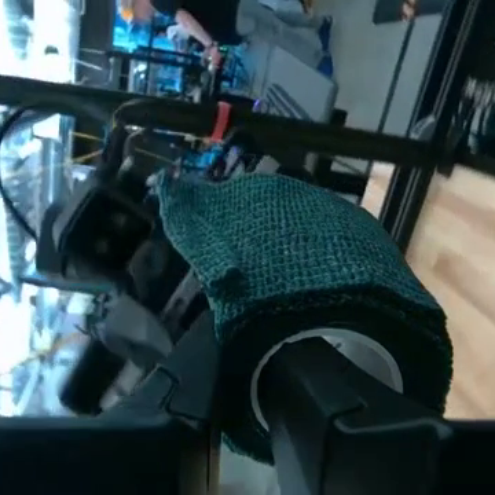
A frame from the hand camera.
To find the white core near column 374, row 360 in a copy of this photo rotated 180 degrees, should you look on the left or right?
Left
If the white core near column 374, row 360 must leave the photo by the nearest side, which way does it travel, left or right?
Right
